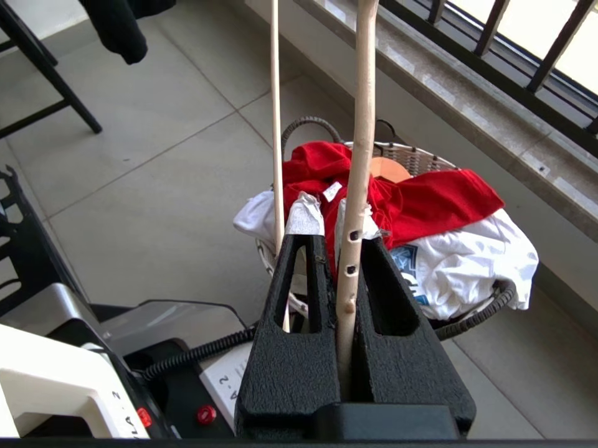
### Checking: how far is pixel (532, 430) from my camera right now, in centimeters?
About 77.6 cm.

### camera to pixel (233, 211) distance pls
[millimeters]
1058 mm from the camera.

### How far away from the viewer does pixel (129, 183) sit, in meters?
Estimated at 1.121 m.

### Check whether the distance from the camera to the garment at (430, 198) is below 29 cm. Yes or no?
No

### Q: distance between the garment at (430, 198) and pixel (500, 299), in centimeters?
~18.2 cm

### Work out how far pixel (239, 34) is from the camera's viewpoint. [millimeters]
Looks like 1361 mm.

